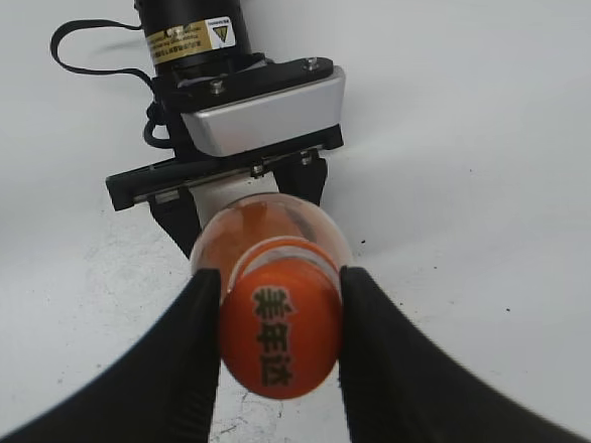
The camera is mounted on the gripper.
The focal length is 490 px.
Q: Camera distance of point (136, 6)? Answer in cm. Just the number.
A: 26.5
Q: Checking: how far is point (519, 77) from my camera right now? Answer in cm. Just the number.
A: 37.3
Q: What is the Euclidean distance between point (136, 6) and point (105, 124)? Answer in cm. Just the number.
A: 10.6
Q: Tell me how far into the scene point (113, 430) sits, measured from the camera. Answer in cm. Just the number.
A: 6.2
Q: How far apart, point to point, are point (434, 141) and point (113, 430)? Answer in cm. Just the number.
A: 34.1
